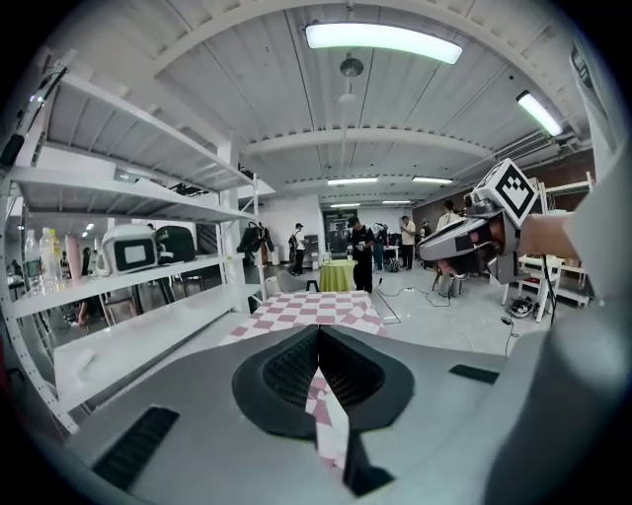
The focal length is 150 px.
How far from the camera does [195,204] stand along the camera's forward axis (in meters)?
0.83

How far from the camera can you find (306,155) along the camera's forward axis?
9.193 feet

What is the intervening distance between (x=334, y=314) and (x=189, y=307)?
1.25m

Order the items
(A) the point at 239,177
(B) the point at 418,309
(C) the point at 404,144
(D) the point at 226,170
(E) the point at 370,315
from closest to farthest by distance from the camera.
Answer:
(E) the point at 370,315 < (D) the point at 226,170 < (A) the point at 239,177 < (B) the point at 418,309 < (C) the point at 404,144

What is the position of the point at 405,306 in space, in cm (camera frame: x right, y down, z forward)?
(141.9, 89.0, 209.1)

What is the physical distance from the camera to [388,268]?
435.4 cm

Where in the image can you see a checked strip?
(331, 425)

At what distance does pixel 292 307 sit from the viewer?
0.77 meters

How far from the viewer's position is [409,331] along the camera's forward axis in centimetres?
146.1

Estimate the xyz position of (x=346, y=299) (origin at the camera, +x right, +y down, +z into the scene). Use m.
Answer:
(0.172, 0.281, 0.823)

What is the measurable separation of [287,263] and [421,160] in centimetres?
514.4

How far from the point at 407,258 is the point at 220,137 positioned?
5.22 m

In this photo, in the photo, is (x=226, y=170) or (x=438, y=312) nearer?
(x=226, y=170)

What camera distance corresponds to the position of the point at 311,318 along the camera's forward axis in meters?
0.64

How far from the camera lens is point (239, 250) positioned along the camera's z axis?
155.5 centimetres

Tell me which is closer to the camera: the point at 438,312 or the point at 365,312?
the point at 365,312

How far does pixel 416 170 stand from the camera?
336.3cm

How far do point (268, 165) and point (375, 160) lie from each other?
247.6 cm
